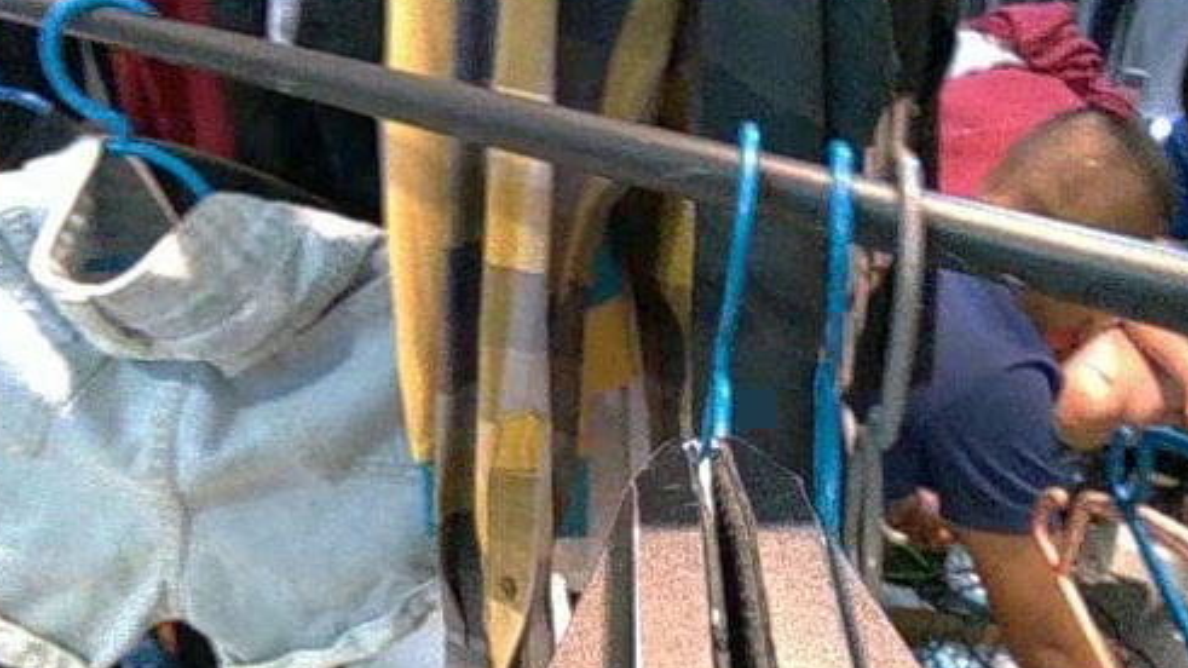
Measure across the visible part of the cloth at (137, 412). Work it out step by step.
Real span: about 26.3 cm
Edge pixels: (134, 165), (141, 632)
Span in pixels = sqrt((141 - 134)^2 + (632 - 165)^2) = 467 px
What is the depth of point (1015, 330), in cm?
91.8
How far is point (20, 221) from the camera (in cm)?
46.8
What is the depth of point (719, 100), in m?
0.363
